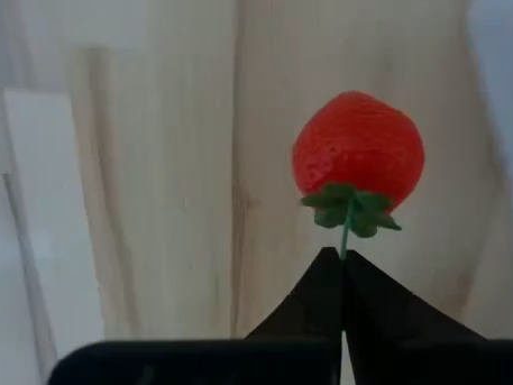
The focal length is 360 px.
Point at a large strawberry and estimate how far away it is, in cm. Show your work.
Position in the image: (359, 156)
Opposite edges: (307, 204), (416, 129)
Apparent span = √((416 − 307)² + (204 − 129)²) = 132 px
Real span ≈ 4.0 cm
Depth = focal length × real span ÷ apparent span = 360 × 4.0 ÷ 132 = 10.9 cm
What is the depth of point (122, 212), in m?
0.220
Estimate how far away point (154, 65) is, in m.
0.186
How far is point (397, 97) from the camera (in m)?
0.176
